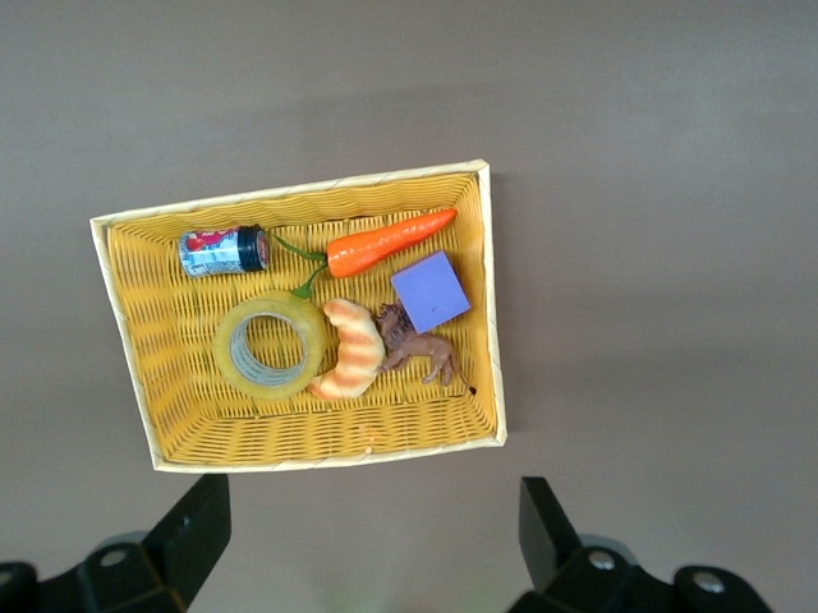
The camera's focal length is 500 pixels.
Operator: Check the distance from my fingertips to the tape. Tell me briefly.
Robot: The distance from the fingertips to the tape is 39.8 cm.
